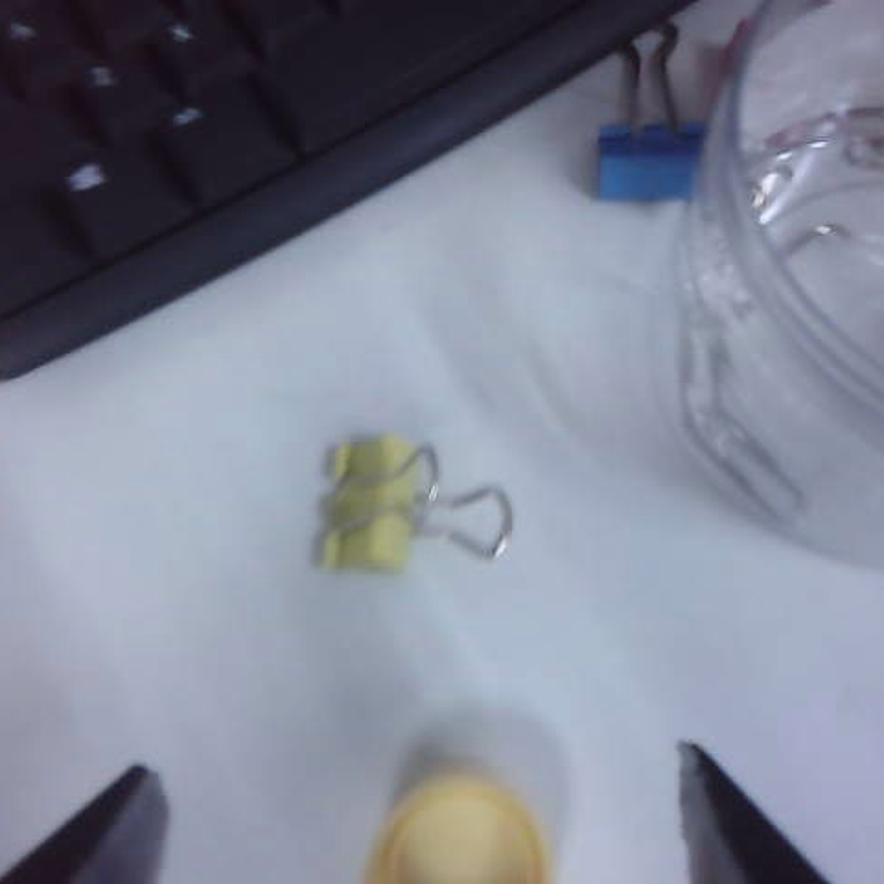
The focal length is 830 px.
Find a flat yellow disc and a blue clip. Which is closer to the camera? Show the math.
Flat yellow disc: pixel (459, 840), depth ≈ 15.1 cm
Blue clip: pixel (645, 159), depth ≈ 18.7 cm
Comparison: 15.1 < 18.7
Closer to the camera: flat yellow disc
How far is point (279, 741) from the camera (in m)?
0.161
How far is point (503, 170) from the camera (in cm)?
19.7
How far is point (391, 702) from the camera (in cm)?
16.3
